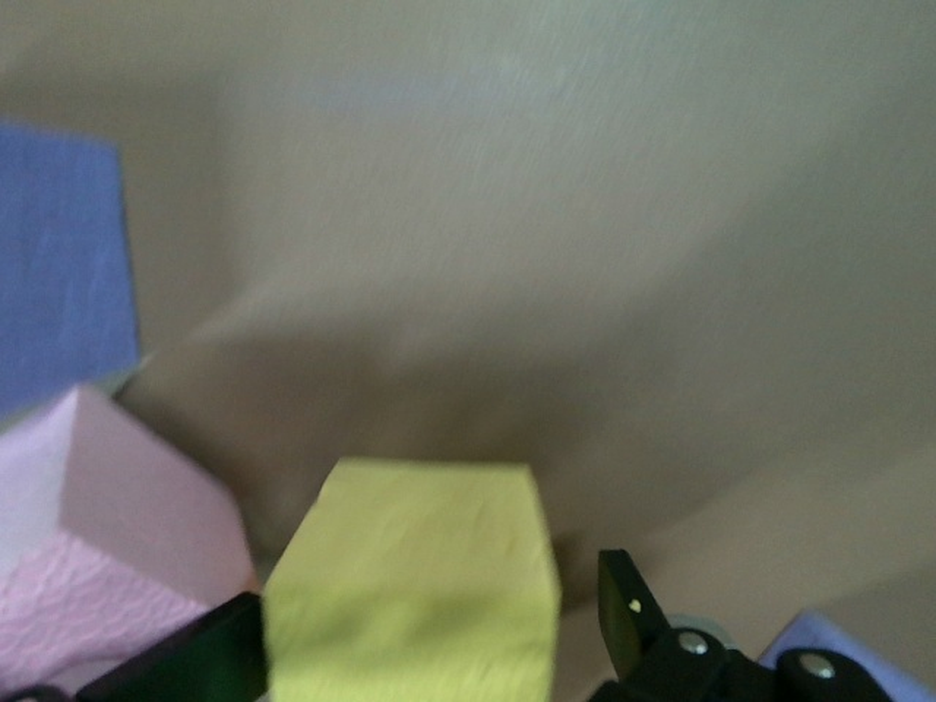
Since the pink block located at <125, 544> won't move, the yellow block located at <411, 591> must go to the left in the image to meet it.
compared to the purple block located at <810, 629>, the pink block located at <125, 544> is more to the left in this shot.
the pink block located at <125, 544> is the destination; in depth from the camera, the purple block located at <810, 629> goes closer
